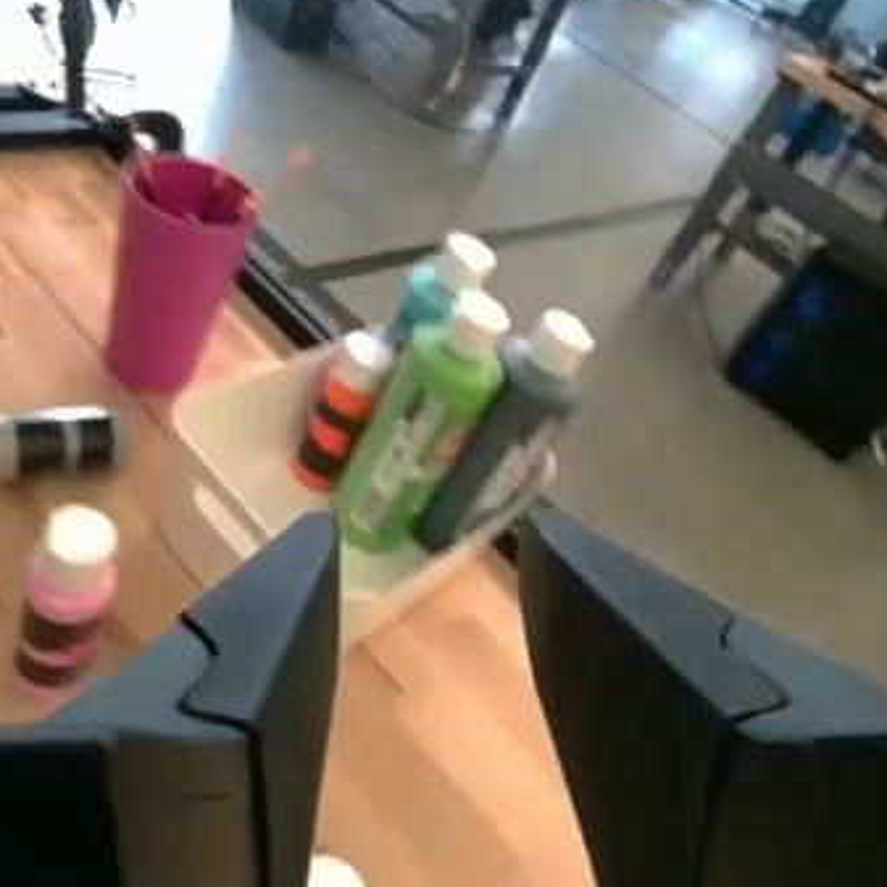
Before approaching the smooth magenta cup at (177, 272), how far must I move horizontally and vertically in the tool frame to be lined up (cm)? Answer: You'd move 12 cm left and 4 cm down.
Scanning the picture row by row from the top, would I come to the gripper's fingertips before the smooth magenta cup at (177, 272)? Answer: No.
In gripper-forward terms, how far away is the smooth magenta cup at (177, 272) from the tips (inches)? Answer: 15 in forward.
